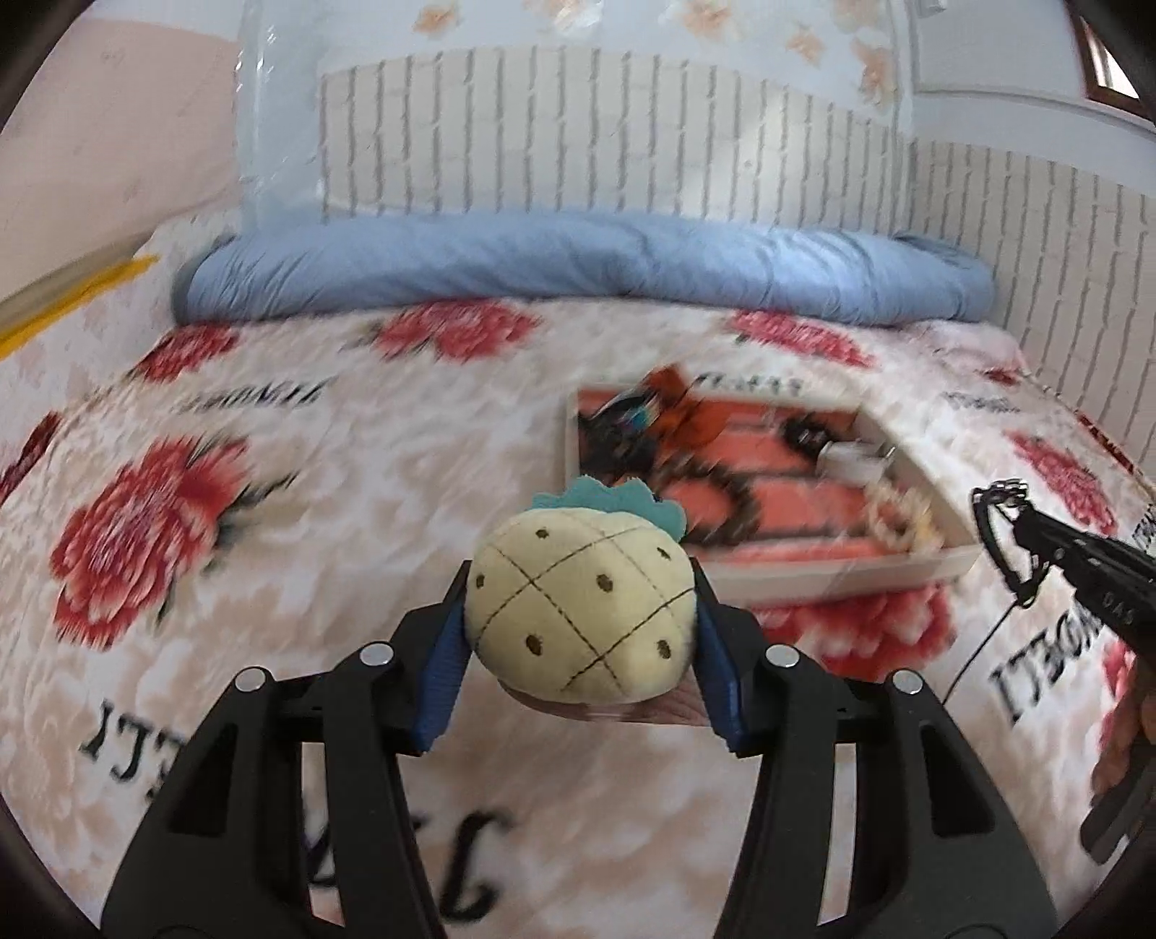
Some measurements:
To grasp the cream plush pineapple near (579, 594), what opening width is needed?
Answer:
5.3cm.
